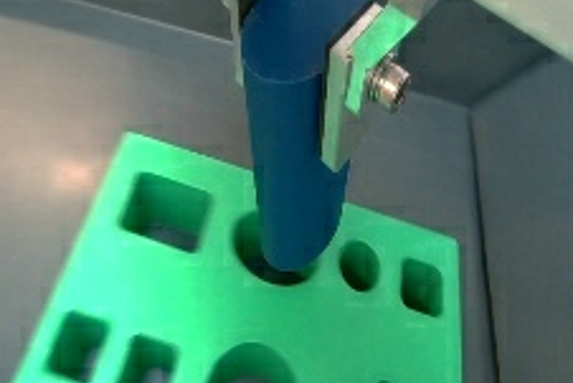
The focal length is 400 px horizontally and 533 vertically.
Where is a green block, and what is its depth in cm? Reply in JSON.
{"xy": [163, 280], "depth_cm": 22.7}
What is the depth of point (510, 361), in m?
0.266
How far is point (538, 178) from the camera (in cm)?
29.8
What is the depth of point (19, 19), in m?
0.373
